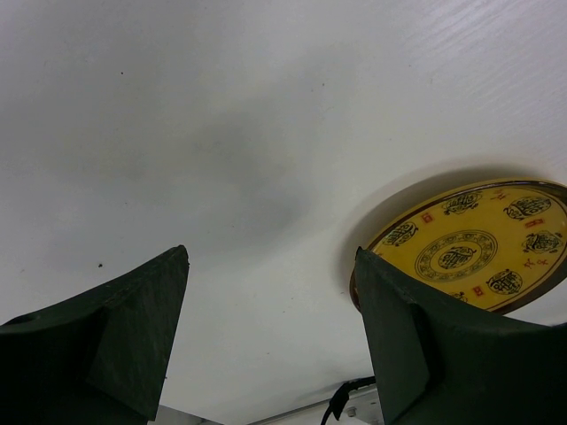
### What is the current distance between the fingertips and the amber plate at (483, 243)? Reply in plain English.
From the fingertips, the distance to the amber plate comes to 15.6 cm.

